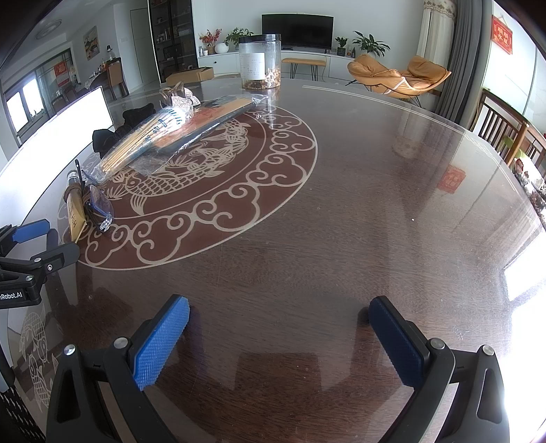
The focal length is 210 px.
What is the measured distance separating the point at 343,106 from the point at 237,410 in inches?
15.89

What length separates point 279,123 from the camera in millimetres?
260

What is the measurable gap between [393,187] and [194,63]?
3457 mm

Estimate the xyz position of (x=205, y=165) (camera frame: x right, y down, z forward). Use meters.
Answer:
(-0.068, -0.057, 0.202)

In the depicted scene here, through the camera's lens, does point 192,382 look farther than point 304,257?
No

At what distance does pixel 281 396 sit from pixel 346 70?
2839mm

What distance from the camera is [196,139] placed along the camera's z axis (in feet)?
0.77

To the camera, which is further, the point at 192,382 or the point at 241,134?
the point at 241,134

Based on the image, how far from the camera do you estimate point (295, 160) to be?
0.20m

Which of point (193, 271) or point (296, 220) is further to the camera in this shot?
point (296, 220)

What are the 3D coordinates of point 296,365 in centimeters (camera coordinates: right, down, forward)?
(1.2, 7.5, 9.3)

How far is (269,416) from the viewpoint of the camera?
7.4 centimetres

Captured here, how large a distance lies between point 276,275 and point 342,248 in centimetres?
4.9

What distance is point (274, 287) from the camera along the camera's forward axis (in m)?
0.12

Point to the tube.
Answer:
(74, 216)

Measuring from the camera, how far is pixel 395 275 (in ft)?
0.41

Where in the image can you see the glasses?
(100, 205)

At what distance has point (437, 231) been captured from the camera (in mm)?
146

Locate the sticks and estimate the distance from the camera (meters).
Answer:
[141, 143], 0.210 meters

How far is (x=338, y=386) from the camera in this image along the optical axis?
83mm
